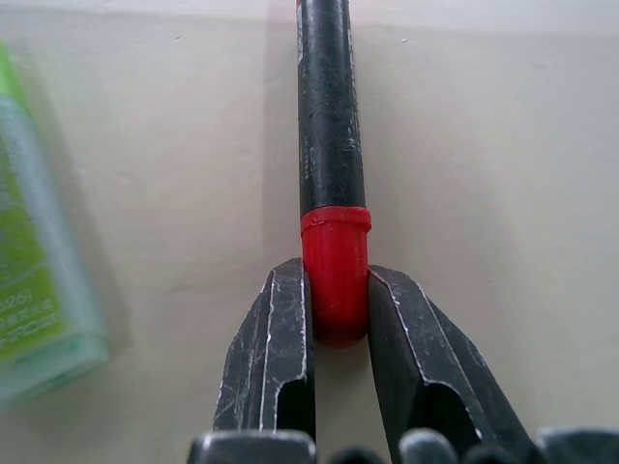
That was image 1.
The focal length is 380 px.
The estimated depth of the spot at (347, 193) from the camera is nine centimetres.
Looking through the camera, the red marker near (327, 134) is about ten centimetres away.
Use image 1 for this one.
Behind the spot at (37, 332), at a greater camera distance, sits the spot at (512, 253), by four centimetres.
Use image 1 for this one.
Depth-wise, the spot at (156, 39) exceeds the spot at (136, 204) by two centimetres.
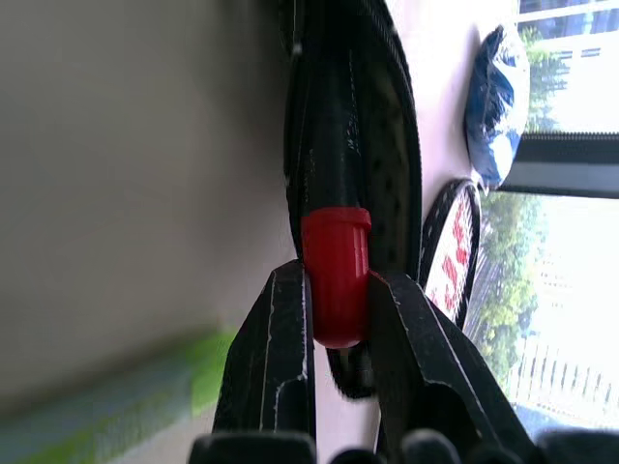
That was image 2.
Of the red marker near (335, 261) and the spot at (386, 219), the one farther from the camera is the spot at (386, 219).
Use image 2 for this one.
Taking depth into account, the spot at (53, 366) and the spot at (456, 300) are forty centimetres apart.
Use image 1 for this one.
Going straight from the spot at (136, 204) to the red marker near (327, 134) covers six centimetres.
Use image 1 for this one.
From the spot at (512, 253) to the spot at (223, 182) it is nine centimetres.
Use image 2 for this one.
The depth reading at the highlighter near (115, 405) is eleven centimetres.
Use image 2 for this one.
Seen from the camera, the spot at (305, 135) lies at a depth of eleven centimetres.
